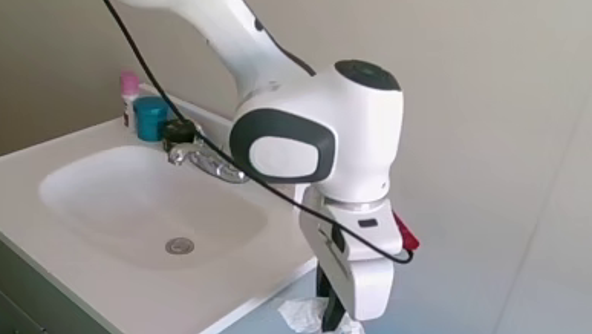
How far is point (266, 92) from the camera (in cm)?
61.7
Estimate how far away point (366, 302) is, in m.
0.648
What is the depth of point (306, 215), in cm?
77.9
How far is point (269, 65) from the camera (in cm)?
67.6
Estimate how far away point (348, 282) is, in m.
0.663
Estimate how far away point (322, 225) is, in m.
0.665
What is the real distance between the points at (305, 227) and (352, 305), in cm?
16.9
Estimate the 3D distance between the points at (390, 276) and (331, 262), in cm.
8.7
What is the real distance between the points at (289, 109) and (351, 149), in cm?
7.4
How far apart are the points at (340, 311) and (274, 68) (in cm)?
30.8
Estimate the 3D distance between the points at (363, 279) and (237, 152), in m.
0.187
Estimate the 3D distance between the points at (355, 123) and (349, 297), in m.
0.192
